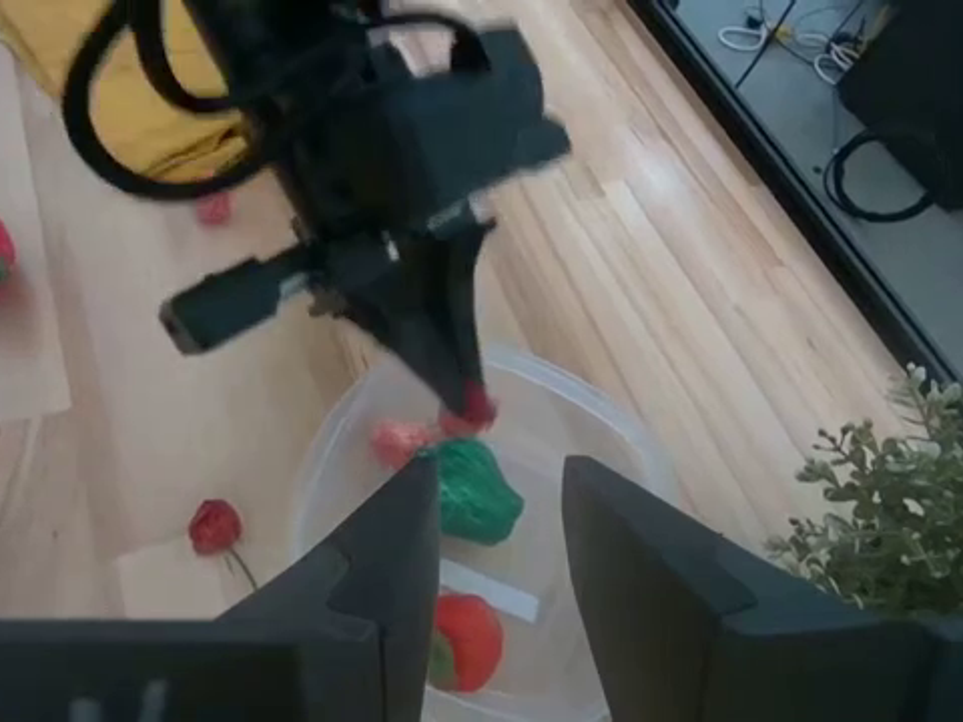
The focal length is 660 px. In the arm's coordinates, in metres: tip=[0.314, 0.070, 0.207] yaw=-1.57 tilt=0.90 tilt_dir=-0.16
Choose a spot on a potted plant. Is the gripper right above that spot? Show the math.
Potted plant: pixel (955, 482)
Spot straight below the gripper: (375, 647)
Error right in the image ≈ 0.193 m
Error up in the image ≈ 0.044 m
Image right, in the arm's axes = (cos(yaw), sin(yaw)) = (cos(-1.57), sin(-1.57)) = (0.001, -1.000)
Image up, in the arm's axes = (-sin(yaw), cos(yaw)) = (1.000, 0.001)
Move = error right * image right + error up * image up = 0.193 * (0.001, -1.000) + 0.044 * (1.000, 0.001) = (0.044, -0.193) m
Goal = tip + move = (0.314, 0.070) + (0.044, -0.193) = (0.358, -0.123) m
Length of the move = sqrt(0.044^2 + (-0.193)^2) = 0.198 m
Lined up (within 0.02 m)? 0.198 >= 0.02, so no
